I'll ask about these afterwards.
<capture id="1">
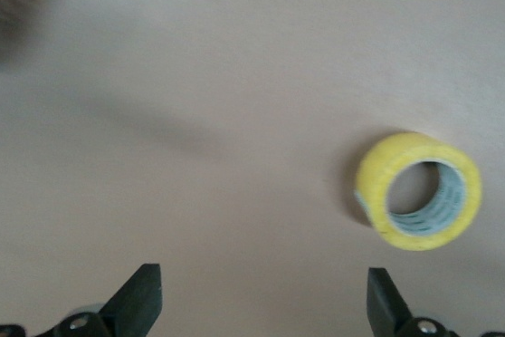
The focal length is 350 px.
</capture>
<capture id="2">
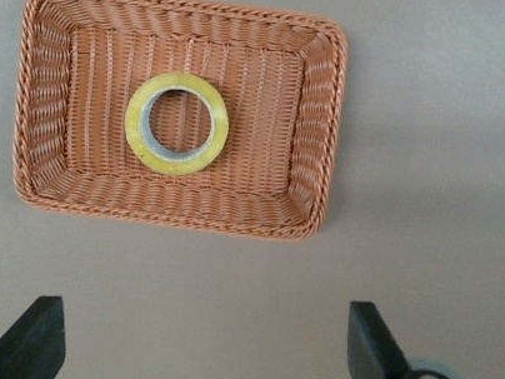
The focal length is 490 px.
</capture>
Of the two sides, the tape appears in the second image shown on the left.
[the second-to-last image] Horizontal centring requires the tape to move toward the left.
